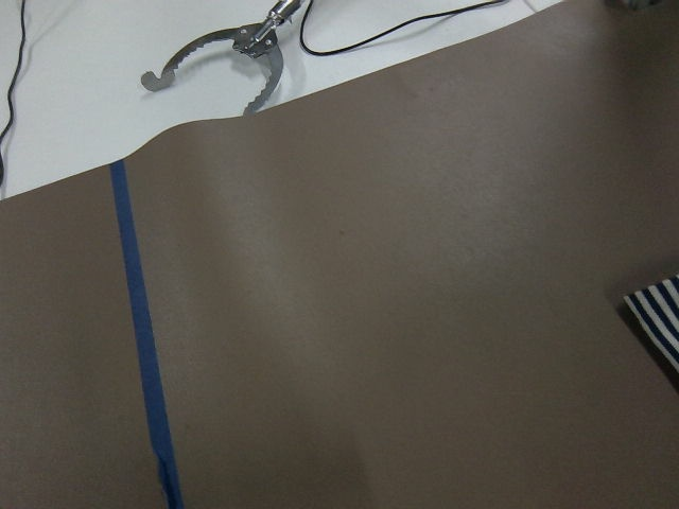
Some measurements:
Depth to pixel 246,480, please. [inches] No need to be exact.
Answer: Maybe 9 in.
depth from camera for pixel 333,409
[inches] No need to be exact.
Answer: Somewhere near 9 in.
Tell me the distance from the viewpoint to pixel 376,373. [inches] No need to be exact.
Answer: Maybe 10 in.
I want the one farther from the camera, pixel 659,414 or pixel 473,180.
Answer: Pixel 473,180, it's more distant.
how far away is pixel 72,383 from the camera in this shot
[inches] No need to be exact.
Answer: Pixel 72,383 sits about 10 in away.
